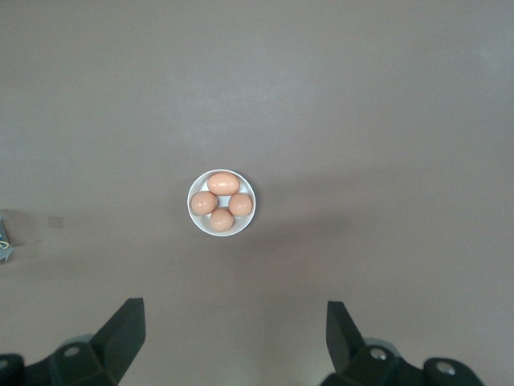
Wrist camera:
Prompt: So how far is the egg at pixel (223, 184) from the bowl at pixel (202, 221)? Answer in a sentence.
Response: It's about 78 millimeters.

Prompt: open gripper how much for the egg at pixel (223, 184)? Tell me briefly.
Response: The egg at pixel (223, 184): about 40 millimeters.

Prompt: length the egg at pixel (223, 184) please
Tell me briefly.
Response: Somewhere around 56 millimeters.

